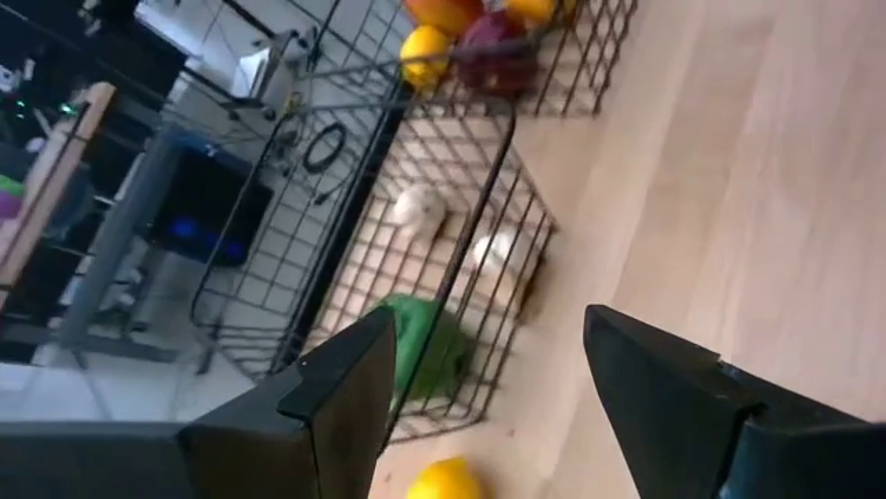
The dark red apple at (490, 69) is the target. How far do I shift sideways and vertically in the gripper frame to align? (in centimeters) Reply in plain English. The in-plane displacement from the gripper axis to the dark red apple at (490, 69) amounts to 2.7 cm right and 7.3 cm up.
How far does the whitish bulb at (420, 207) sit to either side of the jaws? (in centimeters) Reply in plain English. The arm's lateral step to align the jaws with the whitish bulb at (420, 207) is 3.5 cm left.
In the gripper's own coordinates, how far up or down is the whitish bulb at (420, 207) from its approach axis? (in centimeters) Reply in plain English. The up/down move of the end effector in its own frame that lines it up with the whitish bulb at (420, 207) is 4.2 cm down.
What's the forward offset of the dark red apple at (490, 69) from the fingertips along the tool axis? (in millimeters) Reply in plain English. The along-axis distance from the fingertips to the dark red apple at (490, 69) works out to 331 mm.
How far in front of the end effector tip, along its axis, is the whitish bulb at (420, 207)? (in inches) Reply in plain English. The forward distance from the fingertips along the tool axis to the whitish bulb at (420, 207) is 11.5 in.
